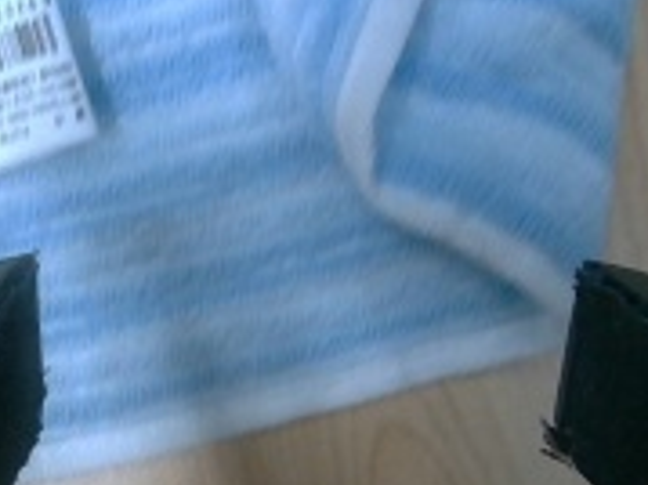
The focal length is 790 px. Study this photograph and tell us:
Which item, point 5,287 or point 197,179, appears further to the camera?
point 197,179

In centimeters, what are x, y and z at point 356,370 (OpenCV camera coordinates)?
(0.5, 2.3, 14.4)

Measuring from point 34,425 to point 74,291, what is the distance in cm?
4.7

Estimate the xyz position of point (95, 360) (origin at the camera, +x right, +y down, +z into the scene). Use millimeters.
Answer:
(-42, 21, 139)

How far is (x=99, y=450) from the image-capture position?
5.51 inches

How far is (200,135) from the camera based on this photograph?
138 millimetres

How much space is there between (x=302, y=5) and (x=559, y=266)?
65mm

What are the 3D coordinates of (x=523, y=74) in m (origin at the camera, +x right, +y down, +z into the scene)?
(0.034, -0.029, 0.143)

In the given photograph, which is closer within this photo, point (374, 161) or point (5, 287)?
point (5, 287)

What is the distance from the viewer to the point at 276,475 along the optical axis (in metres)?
0.145

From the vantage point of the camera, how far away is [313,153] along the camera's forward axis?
0.140 meters

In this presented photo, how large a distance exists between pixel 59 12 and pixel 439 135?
2.74 inches

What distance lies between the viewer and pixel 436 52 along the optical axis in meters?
0.142

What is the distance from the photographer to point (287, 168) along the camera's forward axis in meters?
0.140

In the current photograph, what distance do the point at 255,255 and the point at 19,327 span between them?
0.189 ft

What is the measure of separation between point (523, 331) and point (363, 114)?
0.049 metres

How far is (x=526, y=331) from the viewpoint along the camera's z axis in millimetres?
148

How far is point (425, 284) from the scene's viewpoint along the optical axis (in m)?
0.144

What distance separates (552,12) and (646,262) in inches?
1.89

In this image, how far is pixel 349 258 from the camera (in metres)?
0.142

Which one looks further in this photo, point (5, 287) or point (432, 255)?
point (432, 255)
